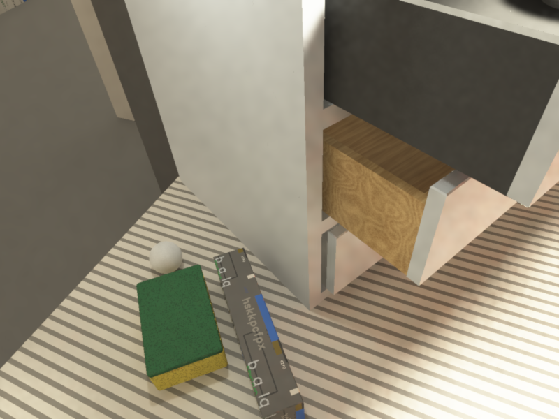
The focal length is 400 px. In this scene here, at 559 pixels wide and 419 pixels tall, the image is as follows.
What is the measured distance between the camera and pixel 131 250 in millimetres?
539

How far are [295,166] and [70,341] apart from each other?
0.329 meters

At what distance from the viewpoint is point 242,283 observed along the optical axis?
43.3cm

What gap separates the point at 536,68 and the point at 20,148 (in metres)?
2.286

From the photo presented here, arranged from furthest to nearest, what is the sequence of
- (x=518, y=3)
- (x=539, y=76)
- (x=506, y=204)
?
1. (x=518, y=3)
2. (x=506, y=204)
3. (x=539, y=76)

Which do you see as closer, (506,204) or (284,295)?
(506,204)

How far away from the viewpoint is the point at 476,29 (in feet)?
0.609

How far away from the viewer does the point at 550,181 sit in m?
0.205

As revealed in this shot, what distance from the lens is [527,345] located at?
0.412 m

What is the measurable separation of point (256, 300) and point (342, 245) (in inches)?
4.17

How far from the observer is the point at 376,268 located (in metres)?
0.492

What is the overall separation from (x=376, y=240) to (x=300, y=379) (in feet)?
0.561

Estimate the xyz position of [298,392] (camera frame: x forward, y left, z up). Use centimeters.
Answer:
(34.9, -1.7, -15.8)

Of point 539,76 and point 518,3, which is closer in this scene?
point 539,76

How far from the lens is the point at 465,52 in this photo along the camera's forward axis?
0.639ft

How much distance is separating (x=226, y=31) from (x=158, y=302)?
11.04 inches

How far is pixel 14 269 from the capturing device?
143.3cm

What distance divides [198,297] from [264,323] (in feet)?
0.274

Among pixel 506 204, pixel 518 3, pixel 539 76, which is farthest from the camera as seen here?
pixel 518 3

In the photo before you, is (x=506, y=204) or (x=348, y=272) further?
(x=348, y=272)

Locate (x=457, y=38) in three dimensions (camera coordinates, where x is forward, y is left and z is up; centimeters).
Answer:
(19.5, -8.6, 8.3)

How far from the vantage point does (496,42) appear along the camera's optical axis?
7.13 inches

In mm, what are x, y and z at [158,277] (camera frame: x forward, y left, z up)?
(456, 136, -77)
